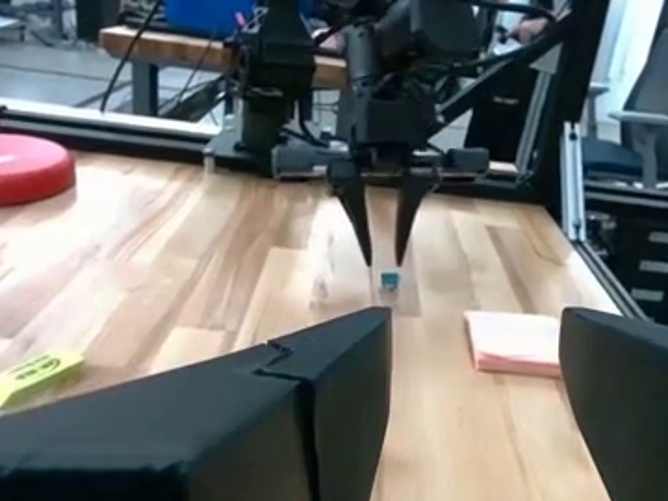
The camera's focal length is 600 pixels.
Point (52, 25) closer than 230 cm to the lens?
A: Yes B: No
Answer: B: No
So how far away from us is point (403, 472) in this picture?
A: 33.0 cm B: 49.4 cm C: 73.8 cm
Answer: A: 33.0 cm
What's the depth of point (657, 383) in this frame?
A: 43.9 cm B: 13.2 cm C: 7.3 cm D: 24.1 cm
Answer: C: 7.3 cm
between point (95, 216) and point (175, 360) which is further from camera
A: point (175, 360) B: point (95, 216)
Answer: B: point (95, 216)
